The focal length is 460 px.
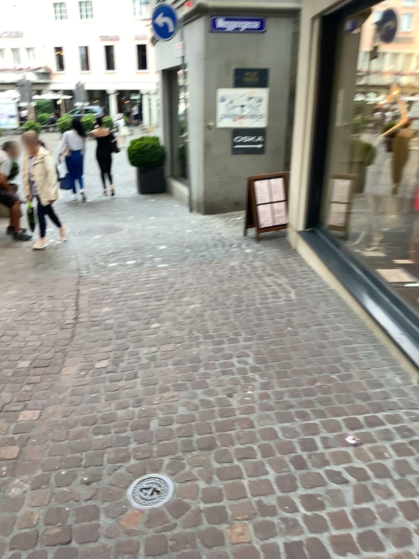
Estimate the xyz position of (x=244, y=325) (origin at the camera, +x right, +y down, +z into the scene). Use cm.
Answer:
(28, 40, 362)

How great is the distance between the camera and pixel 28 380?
293 centimetres

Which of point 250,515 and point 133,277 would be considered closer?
point 250,515

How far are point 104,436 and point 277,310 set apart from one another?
76.5 inches

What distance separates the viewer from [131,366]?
121 inches

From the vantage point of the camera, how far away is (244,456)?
2.19 meters

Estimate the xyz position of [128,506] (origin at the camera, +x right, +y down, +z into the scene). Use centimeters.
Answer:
(-33, 97, 193)

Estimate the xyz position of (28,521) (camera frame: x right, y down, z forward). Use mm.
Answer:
(-721, 994, 1860)

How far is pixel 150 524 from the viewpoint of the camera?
1842 mm

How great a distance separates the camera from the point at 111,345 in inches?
133

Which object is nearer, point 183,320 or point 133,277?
point 183,320

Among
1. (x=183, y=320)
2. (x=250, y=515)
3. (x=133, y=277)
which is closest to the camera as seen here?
(x=250, y=515)

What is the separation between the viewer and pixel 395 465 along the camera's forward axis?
82.8 inches

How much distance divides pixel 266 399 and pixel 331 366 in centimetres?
56

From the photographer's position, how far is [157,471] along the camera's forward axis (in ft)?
6.97

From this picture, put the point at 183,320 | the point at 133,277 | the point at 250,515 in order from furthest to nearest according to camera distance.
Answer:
the point at 133,277, the point at 183,320, the point at 250,515

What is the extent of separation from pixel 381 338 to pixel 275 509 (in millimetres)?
1743

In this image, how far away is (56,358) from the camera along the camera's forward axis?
10.5 ft

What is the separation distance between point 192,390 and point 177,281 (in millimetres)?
2026

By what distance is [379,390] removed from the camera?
2.68 meters

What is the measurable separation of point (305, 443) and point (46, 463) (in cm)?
124

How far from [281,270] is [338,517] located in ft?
10.6
